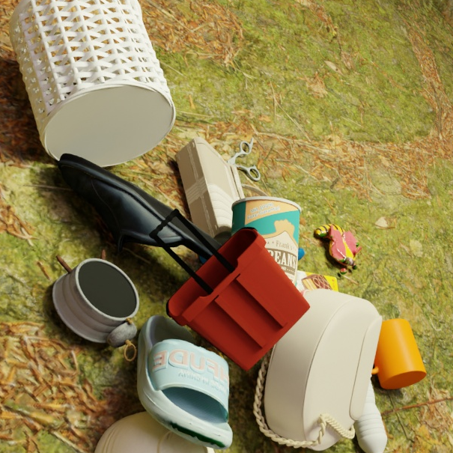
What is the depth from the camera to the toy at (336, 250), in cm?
126.5
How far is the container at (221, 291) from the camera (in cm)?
82.4
